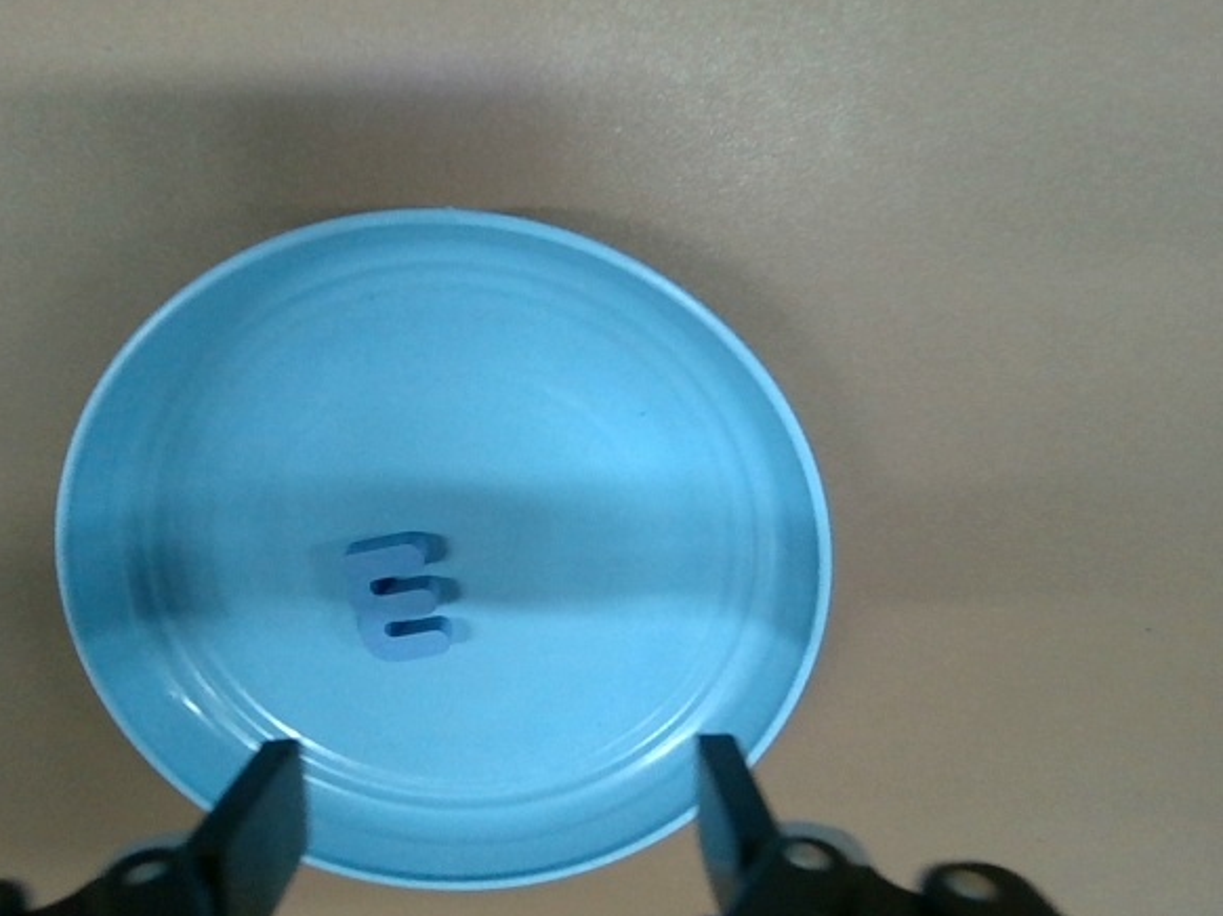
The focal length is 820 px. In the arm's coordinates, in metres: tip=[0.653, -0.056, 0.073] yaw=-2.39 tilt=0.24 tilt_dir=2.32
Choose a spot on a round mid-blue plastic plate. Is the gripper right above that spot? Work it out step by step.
Round mid-blue plastic plate: pixel (482, 381)
Spot straight below the gripper: (514, 586)
Offset right in the picture: about -0.007 m
Offset up in the picture: about 0.060 m
Picture right, in the arm's axes = (cos(yaw), sin(yaw)) = (cos(-2.39), sin(-2.39)) = (-0.731, -0.683)
Picture up, in the arm's axes = (-sin(yaw), cos(yaw)) = (0.683, -0.731)
Move = offset right * picture right + offset up * picture up = -0.007 * (-0.731, -0.683) + 0.060 * (0.683, -0.731) = (0.046, -0.039) m
New position = tip + move = (0.653, -0.056) + (0.046, -0.039) = (0.699, -0.095) m
Distance to move = sqrt(0.046^2 + (-0.039)^2) = 0.060 m
Lined up (within 0.02 m)? 0.060 >= 0.02, so no
